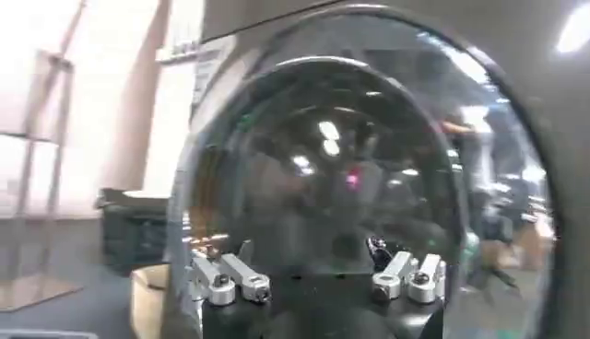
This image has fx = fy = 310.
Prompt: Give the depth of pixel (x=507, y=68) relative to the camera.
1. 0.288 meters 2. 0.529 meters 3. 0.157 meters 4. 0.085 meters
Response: 1.

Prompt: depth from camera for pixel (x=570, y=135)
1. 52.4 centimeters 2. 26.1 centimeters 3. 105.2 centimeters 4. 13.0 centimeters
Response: 2.

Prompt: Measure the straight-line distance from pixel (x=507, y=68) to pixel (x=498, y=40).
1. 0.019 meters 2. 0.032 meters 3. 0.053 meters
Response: 2.

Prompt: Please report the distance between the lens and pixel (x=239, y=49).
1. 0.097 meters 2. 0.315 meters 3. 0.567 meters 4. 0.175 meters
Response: 3.

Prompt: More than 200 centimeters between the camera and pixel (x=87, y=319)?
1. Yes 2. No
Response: 2.

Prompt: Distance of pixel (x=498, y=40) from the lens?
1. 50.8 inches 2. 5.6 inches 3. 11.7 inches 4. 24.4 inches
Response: 3.

